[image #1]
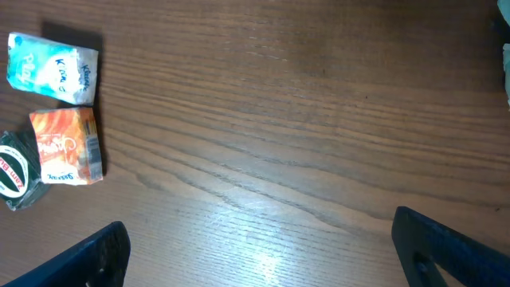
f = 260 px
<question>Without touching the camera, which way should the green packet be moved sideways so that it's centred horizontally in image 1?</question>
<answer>Right</answer>
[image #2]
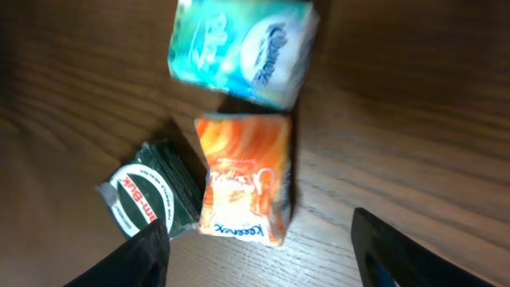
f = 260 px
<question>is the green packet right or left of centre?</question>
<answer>Left</answer>
